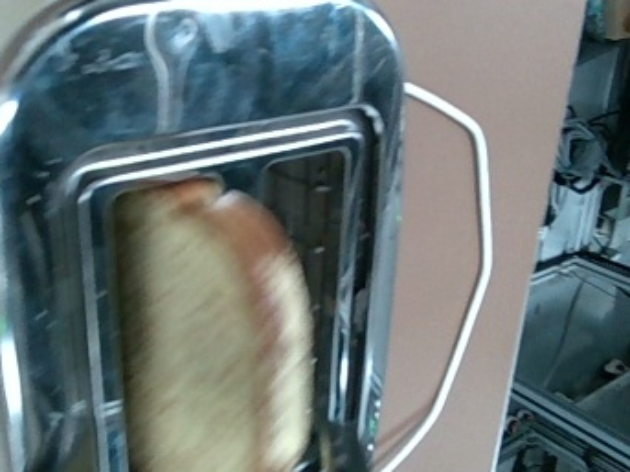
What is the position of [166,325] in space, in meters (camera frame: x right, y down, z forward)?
(-0.044, 0.026, 0.209)

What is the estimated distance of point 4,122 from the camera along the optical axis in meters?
0.166

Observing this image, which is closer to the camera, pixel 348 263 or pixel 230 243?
pixel 230 243

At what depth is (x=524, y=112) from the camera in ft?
2.033

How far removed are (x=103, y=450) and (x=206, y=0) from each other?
0.139 m

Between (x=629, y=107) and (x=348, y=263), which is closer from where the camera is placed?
(x=348, y=263)

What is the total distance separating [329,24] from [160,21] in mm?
58

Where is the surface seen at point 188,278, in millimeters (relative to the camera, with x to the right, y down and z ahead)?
(-37, 12, 202)

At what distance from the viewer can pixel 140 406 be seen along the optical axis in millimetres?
223

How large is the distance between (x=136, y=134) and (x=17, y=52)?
3.7 cm

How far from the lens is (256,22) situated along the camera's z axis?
0.662 ft

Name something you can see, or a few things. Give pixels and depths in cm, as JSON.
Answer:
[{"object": "bread", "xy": [213, 349], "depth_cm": 20.7}]

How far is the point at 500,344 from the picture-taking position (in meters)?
0.724

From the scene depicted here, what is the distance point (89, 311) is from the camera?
0.647 ft

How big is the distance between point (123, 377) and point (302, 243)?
85mm

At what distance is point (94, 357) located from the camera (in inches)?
8.03

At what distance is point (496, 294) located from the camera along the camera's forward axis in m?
0.689

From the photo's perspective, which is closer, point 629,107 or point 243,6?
point 243,6
